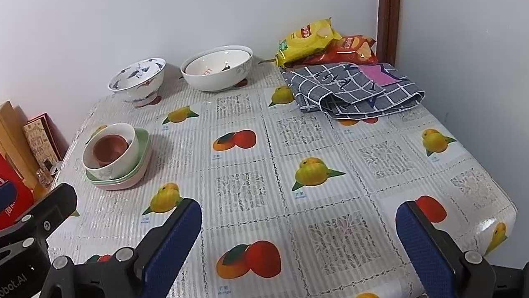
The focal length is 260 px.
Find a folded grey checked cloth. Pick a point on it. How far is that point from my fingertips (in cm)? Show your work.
Where the fingertips would meet: pixel (301, 203), depth ≈ 12.9 cm
Folded grey checked cloth: pixel (352, 91), depth ≈ 54.2 cm
Ahead = object depth - fingertip depth = 54.2 - 12.9 = 41.3 cm
Right of the fingertips ≈ 11.4 cm
Down from the fingertips ≈ -12.6 cm
Distance = sqrt(ahead^2 + right^2 + down^2) = sqrt(41.3^2 + 11.4^2 + (-12.6)^2) = 44.7 cm
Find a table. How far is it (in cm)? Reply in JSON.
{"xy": [335, 182], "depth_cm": 38.9}
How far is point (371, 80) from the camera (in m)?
0.56
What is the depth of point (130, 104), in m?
0.62
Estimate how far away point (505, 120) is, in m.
0.42
